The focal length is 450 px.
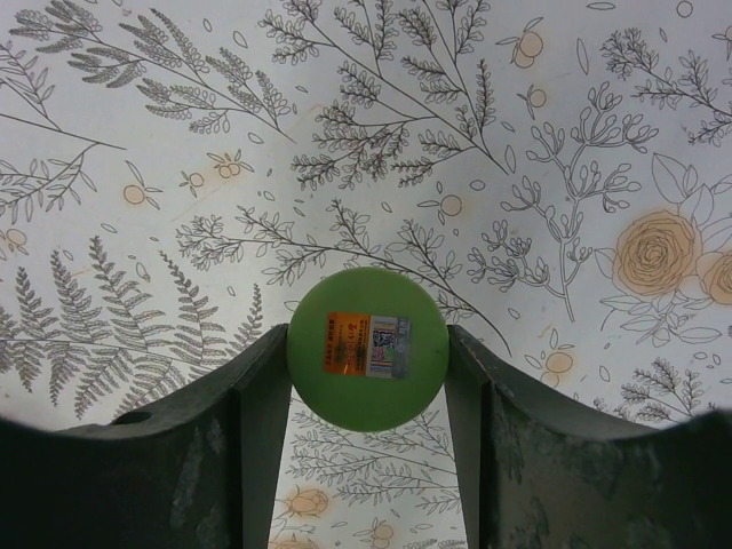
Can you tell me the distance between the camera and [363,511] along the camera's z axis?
237mm

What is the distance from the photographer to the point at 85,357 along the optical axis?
0.683 ft

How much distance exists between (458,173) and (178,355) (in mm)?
151

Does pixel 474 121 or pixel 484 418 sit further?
pixel 474 121

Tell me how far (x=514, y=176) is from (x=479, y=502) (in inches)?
5.30

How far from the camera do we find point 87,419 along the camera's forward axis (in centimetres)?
21.7

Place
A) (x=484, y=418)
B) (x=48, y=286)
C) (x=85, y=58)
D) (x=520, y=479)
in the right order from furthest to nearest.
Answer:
(x=48, y=286)
(x=85, y=58)
(x=484, y=418)
(x=520, y=479)

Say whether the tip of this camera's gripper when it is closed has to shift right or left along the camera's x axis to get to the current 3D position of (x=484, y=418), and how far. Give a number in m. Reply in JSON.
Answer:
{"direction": "right", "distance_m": 0.026}

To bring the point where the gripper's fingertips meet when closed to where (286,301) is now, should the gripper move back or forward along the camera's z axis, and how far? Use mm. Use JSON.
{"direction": "forward", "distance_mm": 54}

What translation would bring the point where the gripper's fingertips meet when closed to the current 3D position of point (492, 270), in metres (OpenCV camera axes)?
(0.057, -0.023, 0.052)

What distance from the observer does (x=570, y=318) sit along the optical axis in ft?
0.686

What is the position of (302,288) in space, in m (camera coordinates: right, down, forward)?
(-0.031, 0.004, 0.202)

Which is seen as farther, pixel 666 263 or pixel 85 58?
pixel 666 263

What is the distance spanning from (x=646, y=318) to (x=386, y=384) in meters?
0.149

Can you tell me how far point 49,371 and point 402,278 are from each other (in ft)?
0.601

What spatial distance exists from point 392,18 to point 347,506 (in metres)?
0.231

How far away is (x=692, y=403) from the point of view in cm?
22.4

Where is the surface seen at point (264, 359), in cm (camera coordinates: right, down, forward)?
(-2.6, 2.0, 11.1)

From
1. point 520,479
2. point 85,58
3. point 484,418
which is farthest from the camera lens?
point 85,58

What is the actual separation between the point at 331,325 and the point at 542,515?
3.13 inches

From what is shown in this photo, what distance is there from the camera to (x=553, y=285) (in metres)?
0.204

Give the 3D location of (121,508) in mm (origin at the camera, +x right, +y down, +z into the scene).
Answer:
(-31, 28, 55)

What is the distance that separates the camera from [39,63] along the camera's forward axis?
17.3 cm

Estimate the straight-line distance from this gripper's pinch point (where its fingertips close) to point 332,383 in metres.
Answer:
0.022

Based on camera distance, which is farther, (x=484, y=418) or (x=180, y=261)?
(x=180, y=261)

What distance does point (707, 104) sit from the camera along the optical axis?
0.604 feet

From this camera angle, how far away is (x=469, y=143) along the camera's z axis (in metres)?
0.186
